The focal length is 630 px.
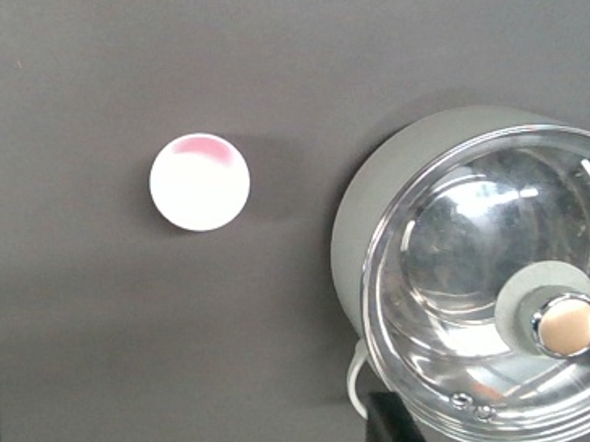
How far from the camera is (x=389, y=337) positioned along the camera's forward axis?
18.98 inches

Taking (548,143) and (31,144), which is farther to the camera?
(31,144)

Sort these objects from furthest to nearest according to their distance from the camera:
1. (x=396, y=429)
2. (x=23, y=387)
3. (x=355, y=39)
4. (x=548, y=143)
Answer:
(x=23, y=387)
(x=355, y=39)
(x=548, y=143)
(x=396, y=429)

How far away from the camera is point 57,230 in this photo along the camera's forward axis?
1.836 feet

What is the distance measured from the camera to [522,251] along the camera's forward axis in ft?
1.865

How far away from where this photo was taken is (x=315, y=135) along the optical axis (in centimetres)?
57.0

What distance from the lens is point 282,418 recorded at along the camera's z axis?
63.4cm

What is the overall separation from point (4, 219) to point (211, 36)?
0.253m

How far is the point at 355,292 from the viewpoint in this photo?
0.498m

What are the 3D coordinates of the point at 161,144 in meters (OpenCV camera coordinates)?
(-0.120, -0.069, 0.554)

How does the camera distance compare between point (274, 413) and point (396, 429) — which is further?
point (274, 413)

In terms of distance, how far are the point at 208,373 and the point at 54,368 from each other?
0.150 metres

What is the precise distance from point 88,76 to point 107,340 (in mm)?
251

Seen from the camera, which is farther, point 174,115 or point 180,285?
point 180,285

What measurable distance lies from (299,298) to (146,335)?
0.150 m

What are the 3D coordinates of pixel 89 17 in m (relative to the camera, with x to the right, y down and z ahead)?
(-0.177, -0.177, 0.518)

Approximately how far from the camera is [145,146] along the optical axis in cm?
55.2

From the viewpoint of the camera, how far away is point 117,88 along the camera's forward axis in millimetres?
536

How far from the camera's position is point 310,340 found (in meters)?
0.618

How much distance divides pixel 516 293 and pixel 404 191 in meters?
0.099

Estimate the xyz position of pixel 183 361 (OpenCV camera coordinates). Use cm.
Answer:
(-10.8, 13.7, 60.6)

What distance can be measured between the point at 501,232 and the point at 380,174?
0.418 feet

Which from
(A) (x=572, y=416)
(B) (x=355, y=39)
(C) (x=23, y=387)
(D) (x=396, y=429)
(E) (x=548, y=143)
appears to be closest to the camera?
(D) (x=396, y=429)
